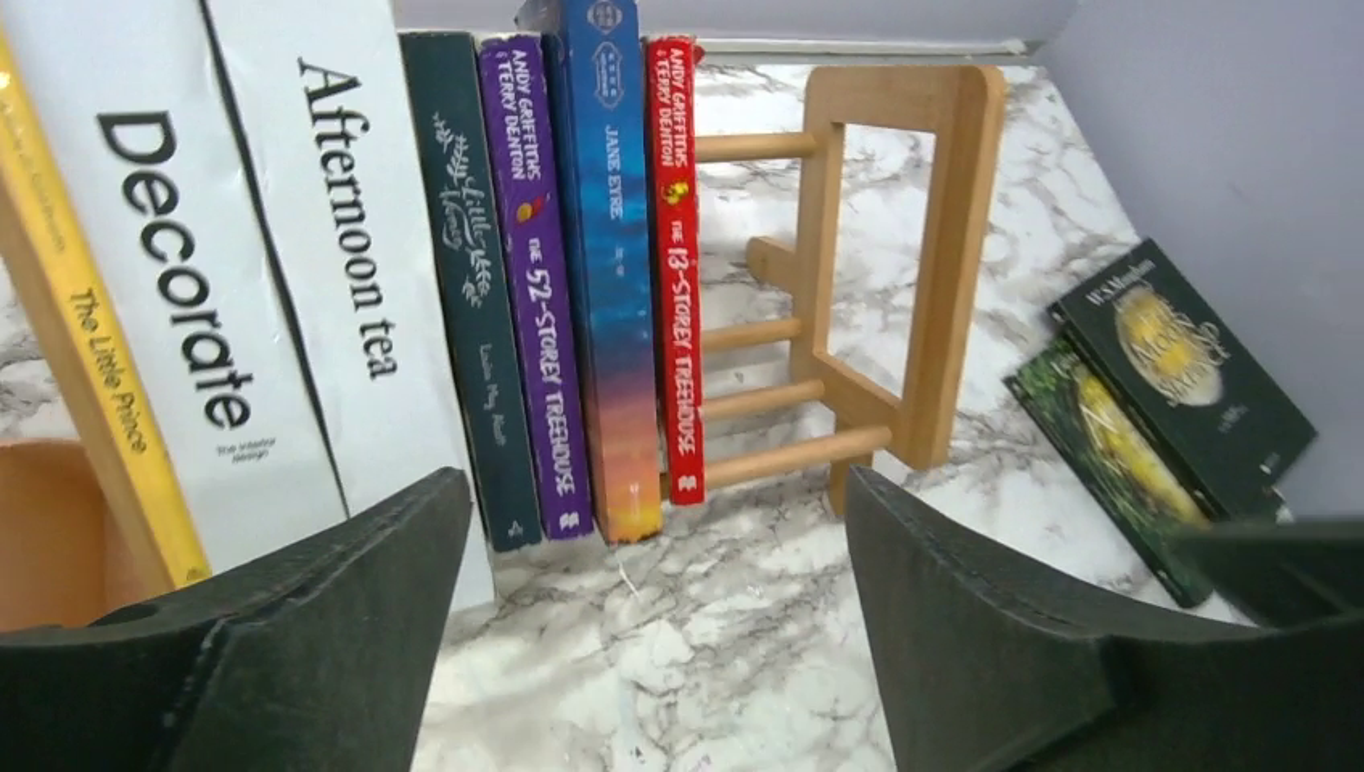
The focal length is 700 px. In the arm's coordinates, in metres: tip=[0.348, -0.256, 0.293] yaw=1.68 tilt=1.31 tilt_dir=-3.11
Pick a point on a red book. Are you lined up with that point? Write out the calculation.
Red book: pixel (669, 52)
Going straight down, the gripper lands at: (535, 625)
Error right in the picture: about 0.009 m
Error up in the picture: about 0.165 m
Picture right, in the arm's axes = (cos(yaw), sin(yaw)) = (cos(1.68), sin(1.68)) = (-0.109, 0.994)
Picture up, in the arm's axes = (-sin(yaw), cos(yaw)) = (-0.994, -0.109)
Move = error right * picture right + error up * picture up = 0.009 * (-0.109, 0.994) + 0.165 * (-0.994, -0.109) = (-0.165, -0.009) m
Goal = tip + move = (0.348, -0.256) + (-0.165, -0.009) = (0.183, -0.265) m
Distance to move = sqrt((-0.165)^2 + (-0.009)^2) = 0.165 m
Lined up (within 0.02 m)? 0.165 >= 0.02, so no
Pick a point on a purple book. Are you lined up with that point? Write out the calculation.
Purple book: pixel (509, 55)
Going straight down, the gripper lands at: (535, 625)
Error right in the picture: about -0.043 m
Error up in the picture: about 0.145 m
Picture right, in the arm's axes = (cos(yaw), sin(yaw)) = (cos(1.68), sin(1.68)) = (-0.109, 0.994)
Picture up, in the arm's axes = (-sin(yaw), cos(yaw)) = (-0.994, -0.109)
Move = error right * picture right + error up * picture up = -0.043 * (-0.109, 0.994) + 0.145 * (-0.994, -0.109) = (-0.139, -0.059) m
Goal = tip + move = (0.348, -0.256) + (-0.139, -0.059) = (0.209, -0.315) m
Distance to move = sqrt((-0.139)^2 + (-0.059)^2) = 0.151 m
Lined up (within 0.02 m)? 0.151 >= 0.02, so no
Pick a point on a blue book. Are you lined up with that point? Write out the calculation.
Blue book: pixel (608, 197)
Going straight down, the gripper lands at: (535, 625)
Error right in the picture: about -0.006 m (measured parallel to the ground, though from here the point appears right of the landing spot)
Error up in the picture: about 0.114 m
Picture right, in the arm's axes = (cos(yaw), sin(yaw)) = (cos(1.68), sin(1.68)) = (-0.109, 0.994)
Picture up, in the arm's axes = (-sin(yaw), cos(yaw)) = (-0.994, -0.109)
Move = error right * picture right + error up * picture up = -0.006 * (-0.109, 0.994) + 0.114 * (-0.994, -0.109) = (-0.113, -0.018) m
Goal = tip + move = (0.348, -0.256) + (-0.113, -0.018) = (0.235, -0.274) m
Distance to move = sqrt((-0.113)^2 + (-0.018)^2) = 0.114 m
Lined up (within 0.02 m)? 0.114 >= 0.02, so no
